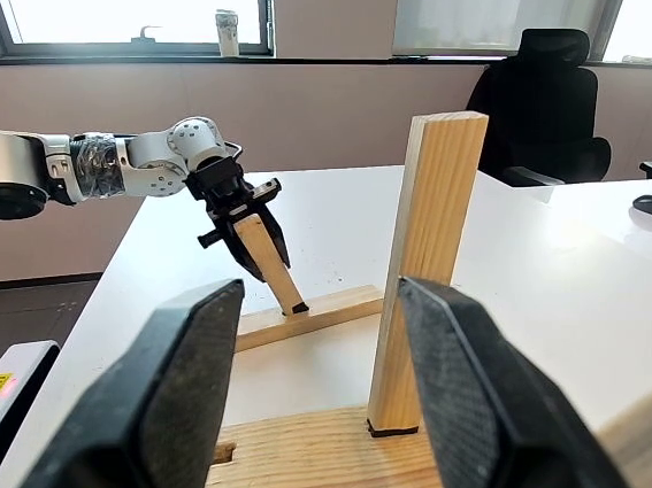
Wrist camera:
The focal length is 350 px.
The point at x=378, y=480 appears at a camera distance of 211 mm.
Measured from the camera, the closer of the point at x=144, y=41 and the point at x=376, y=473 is the point at x=376, y=473.
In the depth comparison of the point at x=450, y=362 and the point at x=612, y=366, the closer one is the point at x=450, y=362.
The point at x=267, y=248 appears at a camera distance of 326 mm.
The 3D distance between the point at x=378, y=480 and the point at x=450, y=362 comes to 190 mm.
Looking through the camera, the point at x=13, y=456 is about 256 mm away.
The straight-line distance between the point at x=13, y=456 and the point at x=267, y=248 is 252 mm.
